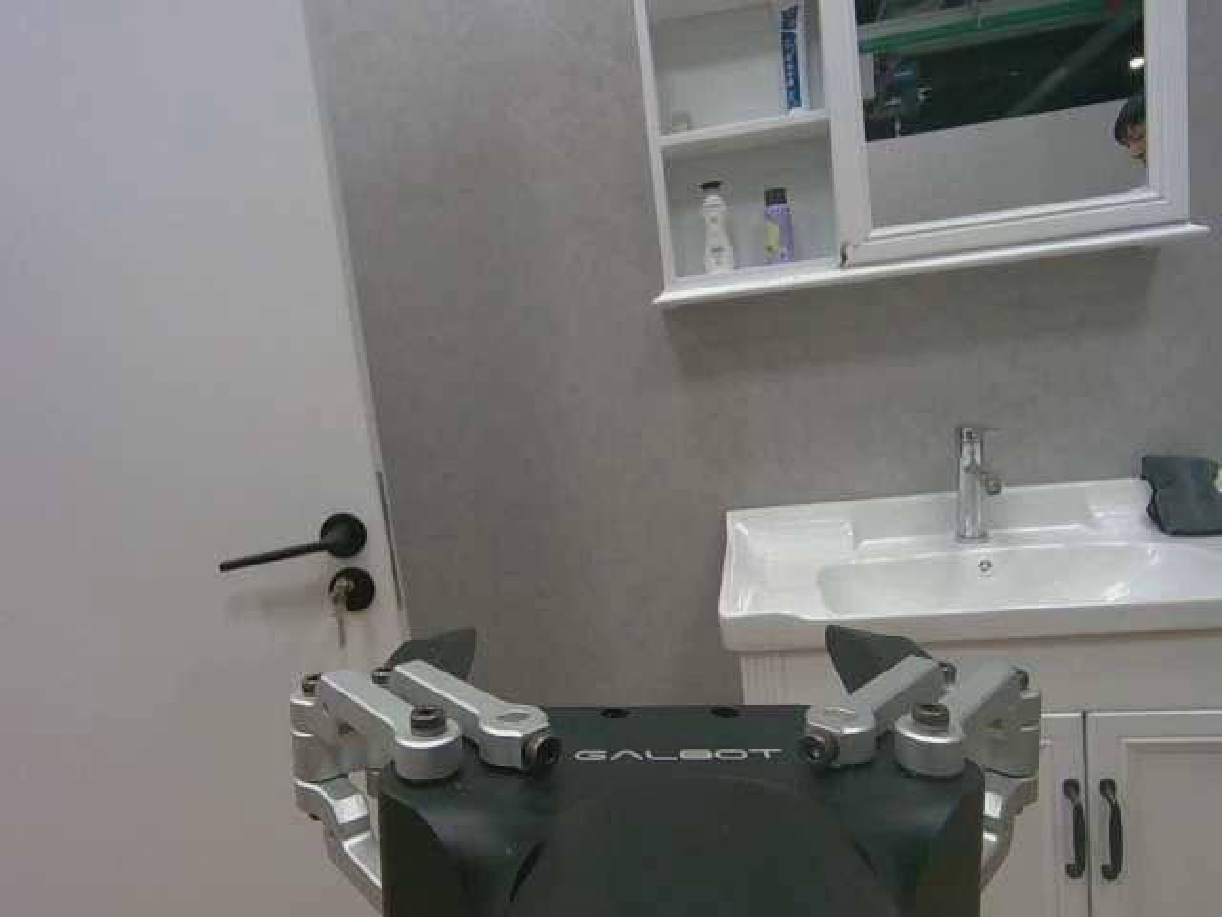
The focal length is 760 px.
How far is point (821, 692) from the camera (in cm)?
89.7
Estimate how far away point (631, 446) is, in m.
1.36
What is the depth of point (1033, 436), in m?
1.24
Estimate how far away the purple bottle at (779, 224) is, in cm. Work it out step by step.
Actual span ≈ 11.8 cm
Endpoints: (779, 188), (779, 262)
Span in the image = 262 - 188 = 74 px
Distance from the camera = focal length * actual span / span in the image = 760 * 11.8 / 74 = 121.2 cm
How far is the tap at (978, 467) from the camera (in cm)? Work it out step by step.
Actual span ≈ 19.0 cm
Endpoints: (978, 426), (978, 543)
Span in the image = 543 - 426 = 117 px
Distance from the camera = focal length * actual span / span in the image = 760 * 19.0 / 117 = 123.4 cm
